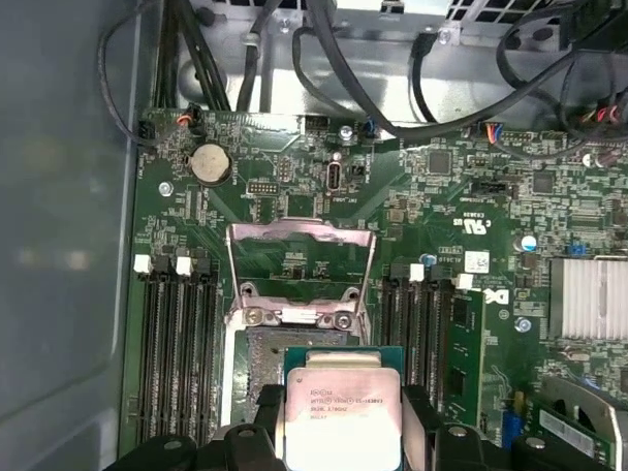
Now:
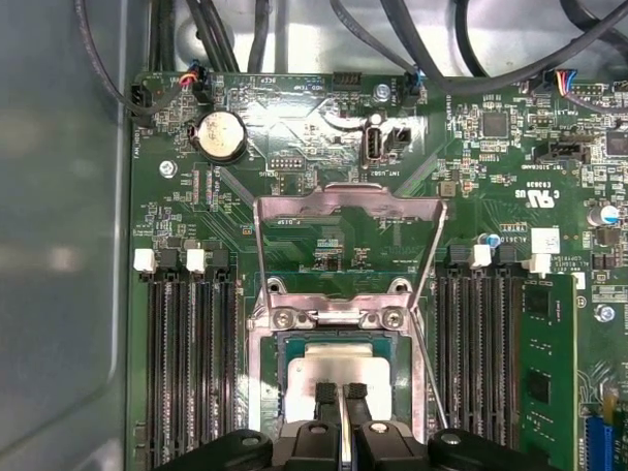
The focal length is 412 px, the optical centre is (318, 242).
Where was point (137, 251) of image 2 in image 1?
[137, 256]
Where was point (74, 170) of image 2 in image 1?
[90, 192]
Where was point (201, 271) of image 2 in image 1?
[188, 274]
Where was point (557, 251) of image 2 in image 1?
[486, 271]
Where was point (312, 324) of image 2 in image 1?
[277, 322]
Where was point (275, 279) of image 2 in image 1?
[249, 283]
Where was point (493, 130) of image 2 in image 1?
[437, 167]
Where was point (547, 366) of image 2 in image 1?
[463, 365]
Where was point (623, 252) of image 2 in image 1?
[542, 274]
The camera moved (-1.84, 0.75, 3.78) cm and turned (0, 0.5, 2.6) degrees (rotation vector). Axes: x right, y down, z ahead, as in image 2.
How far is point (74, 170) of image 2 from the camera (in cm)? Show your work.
In image 1: (90, 192)
Lens distortion: small
Corrected for the turn = (90, 192) rotated by (0, -0.5, -2.6) degrees = (83, 202)
Disparity in y = 202 − 170 = 32 px
Pixels from centre = 202 − 242 = -40 px
Depth = (focal length × move down − pixels from centre × move ahead) ÷ disparity = (412 × 0.75 − (-40) × 3.78) ÷ 32 = (309 − (-151.2)) ÷ 32 = 460.2 ÷ 32 = 14.4 cm
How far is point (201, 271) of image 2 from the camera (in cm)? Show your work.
In image 1: (188, 274)
Lens distortion: small
Corrected for the turn = (188, 274) rotated by (0, -0.5, -2.6) degrees = (186, 280)
Disparity in x = 186 − 201 = -15 px
Pixels from centre = 186 − 318 = -132 px
Depth = (focal length × move right − pixels from centre × move ahead) ÷ disparity = (412 × (-1.84) − (-132) × 3.78) ÷ (-15) = (-758.08 − (-498.96)) ÷ (-15) = -259.12 ÷ (-15) = 17.3 cm
